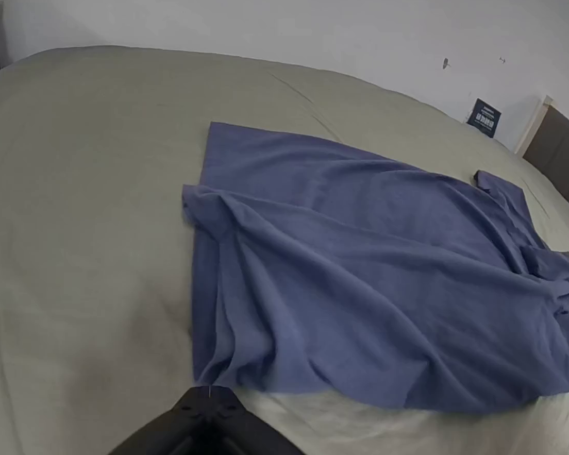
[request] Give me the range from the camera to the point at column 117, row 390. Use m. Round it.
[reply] 0.13 m
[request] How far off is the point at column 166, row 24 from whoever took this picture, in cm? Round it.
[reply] 75 cm
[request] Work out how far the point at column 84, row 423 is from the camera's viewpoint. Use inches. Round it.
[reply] 4 in
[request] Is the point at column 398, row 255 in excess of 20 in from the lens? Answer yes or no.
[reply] No
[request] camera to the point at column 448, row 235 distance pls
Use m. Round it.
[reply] 0.32 m
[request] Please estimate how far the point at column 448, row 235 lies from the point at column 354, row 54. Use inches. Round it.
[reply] 33 in
